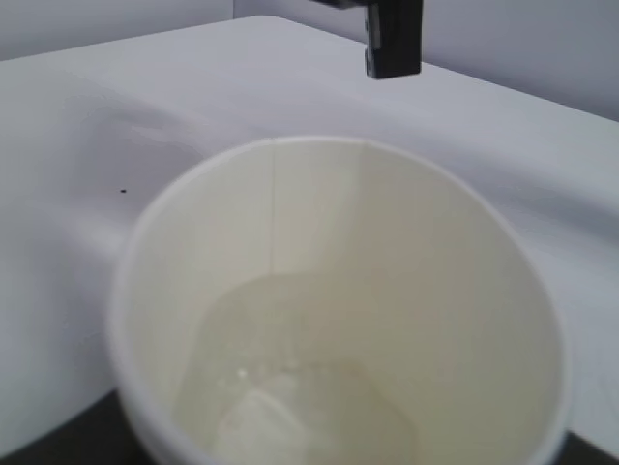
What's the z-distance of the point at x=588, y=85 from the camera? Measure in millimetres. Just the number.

488

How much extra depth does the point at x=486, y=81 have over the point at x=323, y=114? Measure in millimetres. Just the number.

143

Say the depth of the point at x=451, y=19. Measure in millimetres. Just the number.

548

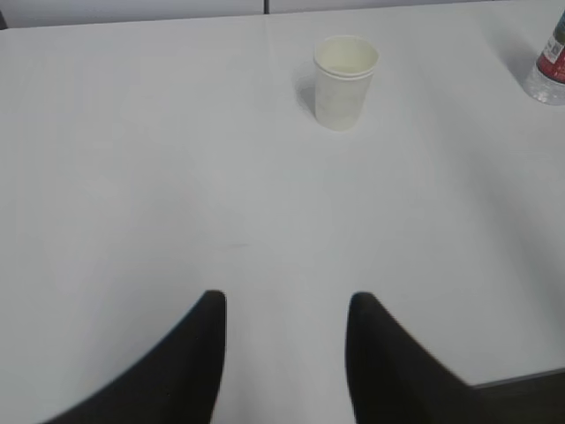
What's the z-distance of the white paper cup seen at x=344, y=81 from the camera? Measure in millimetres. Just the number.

446

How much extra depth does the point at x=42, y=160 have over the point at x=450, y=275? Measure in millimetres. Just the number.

79

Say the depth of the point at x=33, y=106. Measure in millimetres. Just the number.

524

